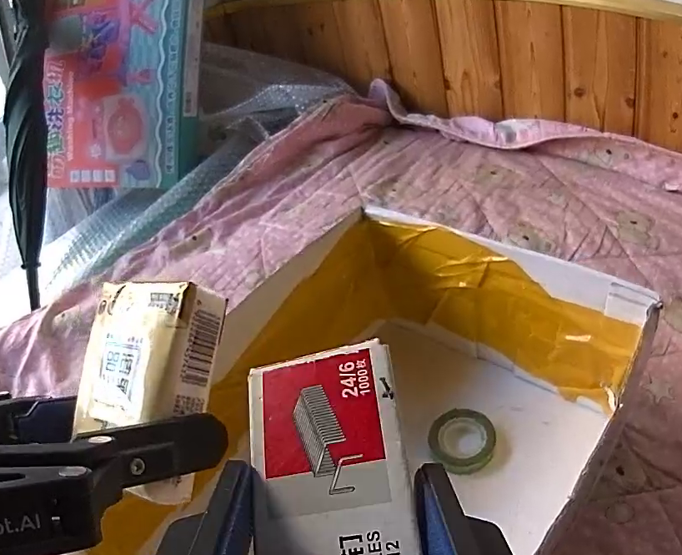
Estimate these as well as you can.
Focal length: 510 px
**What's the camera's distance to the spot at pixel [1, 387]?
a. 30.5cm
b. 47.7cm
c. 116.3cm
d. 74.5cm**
b

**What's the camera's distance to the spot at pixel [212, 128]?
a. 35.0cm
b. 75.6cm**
b

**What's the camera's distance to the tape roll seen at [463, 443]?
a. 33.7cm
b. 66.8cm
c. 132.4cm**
a

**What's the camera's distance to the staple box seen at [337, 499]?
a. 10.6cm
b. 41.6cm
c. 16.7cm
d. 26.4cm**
a

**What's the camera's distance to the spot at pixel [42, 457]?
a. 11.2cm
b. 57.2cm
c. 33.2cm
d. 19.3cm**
a

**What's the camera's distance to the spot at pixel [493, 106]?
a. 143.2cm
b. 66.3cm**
b

